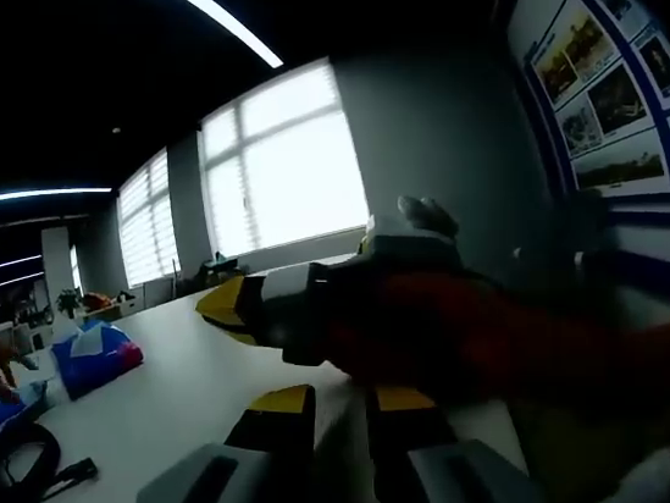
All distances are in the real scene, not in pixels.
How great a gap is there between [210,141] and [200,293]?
222.6 centimetres

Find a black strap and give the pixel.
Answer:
[36, 469]

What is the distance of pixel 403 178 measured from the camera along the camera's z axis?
1.903m

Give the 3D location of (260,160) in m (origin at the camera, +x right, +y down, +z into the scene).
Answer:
(-0.737, -0.899, 2.372)

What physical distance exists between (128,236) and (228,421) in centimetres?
464.5

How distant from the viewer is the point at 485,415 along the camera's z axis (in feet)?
0.306

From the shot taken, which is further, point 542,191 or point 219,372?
point 542,191

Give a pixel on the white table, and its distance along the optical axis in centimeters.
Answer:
[193,396], 17.2 centimeters

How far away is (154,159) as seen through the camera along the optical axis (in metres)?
2.986

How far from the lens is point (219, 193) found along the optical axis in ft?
8.456

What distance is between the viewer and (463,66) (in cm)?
160.1

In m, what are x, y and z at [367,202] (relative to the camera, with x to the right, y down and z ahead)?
(0.258, -0.392, 2.015)

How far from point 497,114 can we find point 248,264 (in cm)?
261.8

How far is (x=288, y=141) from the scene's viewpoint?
2.258 metres

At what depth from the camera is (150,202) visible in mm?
3036

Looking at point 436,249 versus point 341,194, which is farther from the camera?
point 341,194

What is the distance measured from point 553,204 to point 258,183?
8.713ft

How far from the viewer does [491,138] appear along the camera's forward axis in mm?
1620

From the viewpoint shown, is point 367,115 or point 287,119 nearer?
point 367,115
